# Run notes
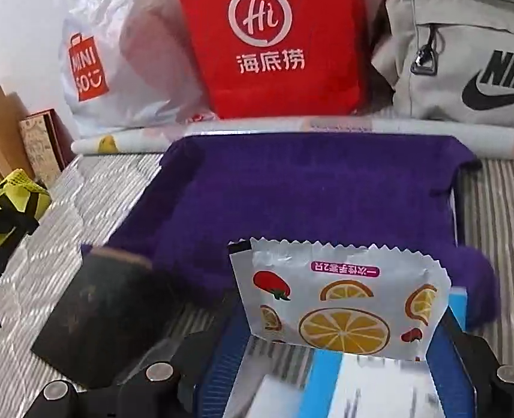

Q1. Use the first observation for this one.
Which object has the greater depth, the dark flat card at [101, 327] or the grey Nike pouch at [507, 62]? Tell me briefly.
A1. The more distant is the grey Nike pouch.

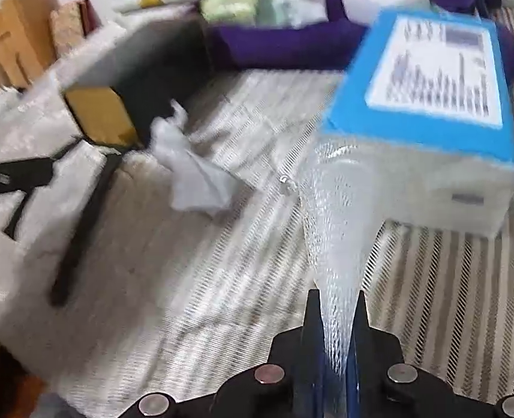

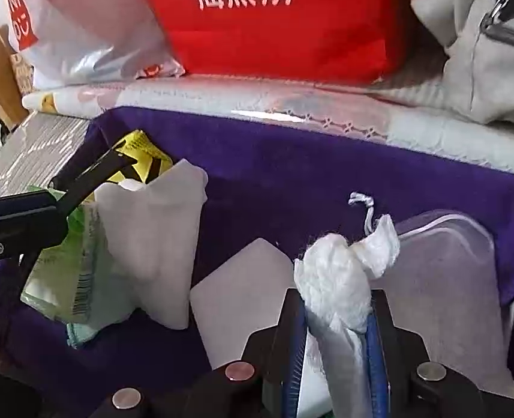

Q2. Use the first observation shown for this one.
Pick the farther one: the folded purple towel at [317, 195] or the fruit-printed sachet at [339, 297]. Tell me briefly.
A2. It would be the folded purple towel.

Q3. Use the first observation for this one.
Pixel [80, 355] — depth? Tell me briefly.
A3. That's 23.9 centimeters.

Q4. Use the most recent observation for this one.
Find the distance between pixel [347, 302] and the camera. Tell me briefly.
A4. Close to 10.0 centimeters.

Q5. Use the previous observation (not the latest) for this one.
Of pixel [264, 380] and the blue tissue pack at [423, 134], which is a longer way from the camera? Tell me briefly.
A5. the blue tissue pack at [423, 134]

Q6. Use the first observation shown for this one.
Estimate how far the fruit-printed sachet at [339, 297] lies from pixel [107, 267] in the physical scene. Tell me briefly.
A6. Around 25.6 centimeters, point to point.

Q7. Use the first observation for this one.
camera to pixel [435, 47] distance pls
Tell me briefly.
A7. Looks like 35.9 centimeters.

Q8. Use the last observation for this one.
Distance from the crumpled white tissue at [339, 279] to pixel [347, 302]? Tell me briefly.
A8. It comes to 0.7 centimeters.

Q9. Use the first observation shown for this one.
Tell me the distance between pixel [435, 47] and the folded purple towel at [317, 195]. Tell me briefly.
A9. approx 22.2 centimeters

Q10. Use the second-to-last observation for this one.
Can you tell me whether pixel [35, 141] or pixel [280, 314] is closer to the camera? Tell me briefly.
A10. Looks like pixel [280, 314].

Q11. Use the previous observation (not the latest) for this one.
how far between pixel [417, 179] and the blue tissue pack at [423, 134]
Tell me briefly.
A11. About 2.2 centimeters, straight-line.

